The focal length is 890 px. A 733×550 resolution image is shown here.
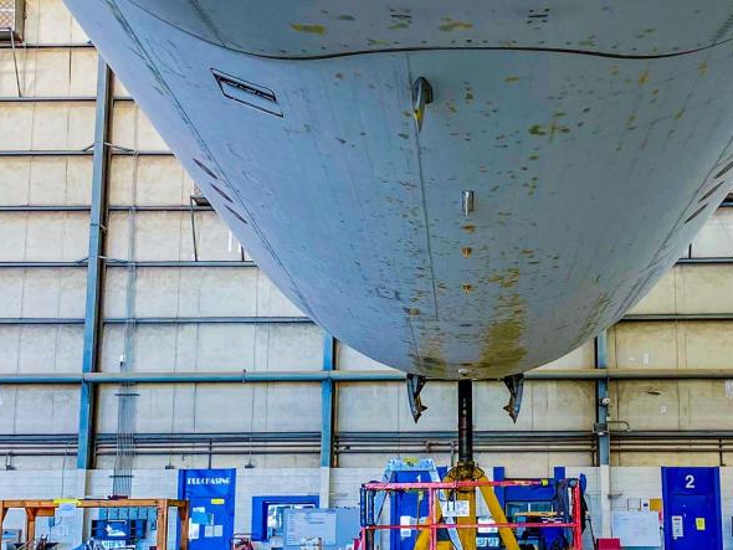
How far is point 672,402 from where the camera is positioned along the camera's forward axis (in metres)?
16.8

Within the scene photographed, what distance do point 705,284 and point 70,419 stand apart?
12.7 m

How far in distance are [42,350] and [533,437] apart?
985 cm

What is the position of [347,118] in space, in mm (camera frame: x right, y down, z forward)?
(-47, -437, 2575)

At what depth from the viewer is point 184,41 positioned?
2404 mm

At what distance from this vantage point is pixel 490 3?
1.84 m

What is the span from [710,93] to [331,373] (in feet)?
48.4

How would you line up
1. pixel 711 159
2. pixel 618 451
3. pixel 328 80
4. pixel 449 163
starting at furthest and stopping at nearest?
pixel 618 451
pixel 711 159
pixel 449 163
pixel 328 80

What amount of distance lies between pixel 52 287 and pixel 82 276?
2.04 ft

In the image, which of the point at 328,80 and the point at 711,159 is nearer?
the point at 328,80

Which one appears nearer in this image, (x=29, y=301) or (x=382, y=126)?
(x=382, y=126)

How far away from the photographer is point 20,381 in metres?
18.2

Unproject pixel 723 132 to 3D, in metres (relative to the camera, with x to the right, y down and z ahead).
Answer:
(1.31, -0.52, 3.20)

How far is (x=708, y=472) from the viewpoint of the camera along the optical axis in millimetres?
15984

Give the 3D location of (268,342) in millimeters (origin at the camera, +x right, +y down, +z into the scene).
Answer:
(-1889, 1353, 17889)

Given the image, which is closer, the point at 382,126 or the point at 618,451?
the point at 382,126

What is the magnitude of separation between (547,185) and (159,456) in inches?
632

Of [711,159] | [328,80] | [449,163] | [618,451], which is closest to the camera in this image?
[328,80]

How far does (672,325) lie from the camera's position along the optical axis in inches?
667

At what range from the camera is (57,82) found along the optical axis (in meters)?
19.5

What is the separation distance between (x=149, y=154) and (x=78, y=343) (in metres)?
4.07

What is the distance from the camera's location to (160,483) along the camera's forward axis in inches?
687

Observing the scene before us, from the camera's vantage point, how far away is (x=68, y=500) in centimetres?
1076
